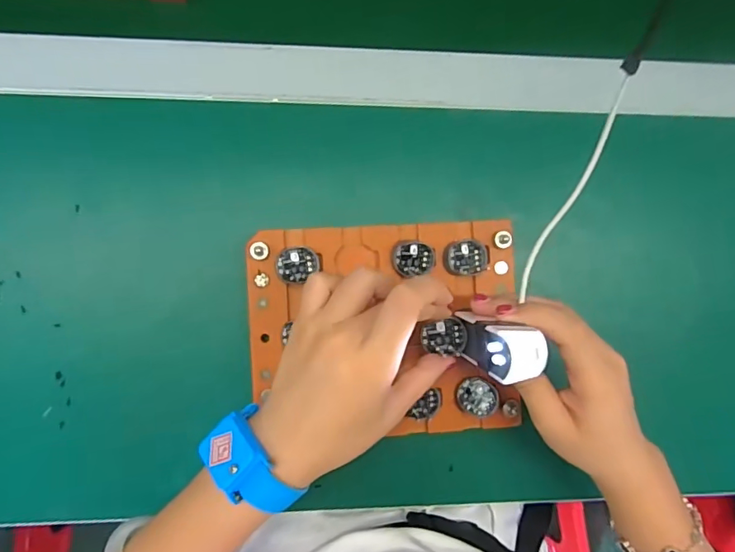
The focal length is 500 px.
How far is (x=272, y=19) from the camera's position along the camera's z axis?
45.1cm

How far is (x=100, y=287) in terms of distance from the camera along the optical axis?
359 millimetres

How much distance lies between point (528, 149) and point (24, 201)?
0.358 metres

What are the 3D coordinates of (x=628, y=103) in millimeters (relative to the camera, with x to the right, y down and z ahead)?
(297, -196, 569)

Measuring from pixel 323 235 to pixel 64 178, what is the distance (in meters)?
0.181

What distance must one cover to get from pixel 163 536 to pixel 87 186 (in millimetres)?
234

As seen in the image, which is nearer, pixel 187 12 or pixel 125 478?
pixel 125 478

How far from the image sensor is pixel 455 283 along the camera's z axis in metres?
0.360

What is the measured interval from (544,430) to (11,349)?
35.4cm

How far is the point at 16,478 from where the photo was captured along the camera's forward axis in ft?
1.127

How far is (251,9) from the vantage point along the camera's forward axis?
0.442 metres

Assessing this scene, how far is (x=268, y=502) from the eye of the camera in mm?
259

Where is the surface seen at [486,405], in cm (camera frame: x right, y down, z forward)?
(8.5, 9.2, 35.8)

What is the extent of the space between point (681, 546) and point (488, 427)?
0.129 meters

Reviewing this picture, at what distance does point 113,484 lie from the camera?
347mm

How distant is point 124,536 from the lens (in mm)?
280

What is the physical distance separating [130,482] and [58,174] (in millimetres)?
218

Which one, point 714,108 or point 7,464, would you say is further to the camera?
point 714,108

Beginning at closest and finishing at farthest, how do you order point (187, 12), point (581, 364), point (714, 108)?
point (581, 364), point (187, 12), point (714, 108)

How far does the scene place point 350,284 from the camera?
0.270 metres

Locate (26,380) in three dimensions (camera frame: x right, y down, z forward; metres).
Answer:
(-0.234, 0.072, 0.344)

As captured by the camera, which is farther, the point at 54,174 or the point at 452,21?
the point at 452,21

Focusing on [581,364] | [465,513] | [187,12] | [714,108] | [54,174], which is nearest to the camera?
[581,364]
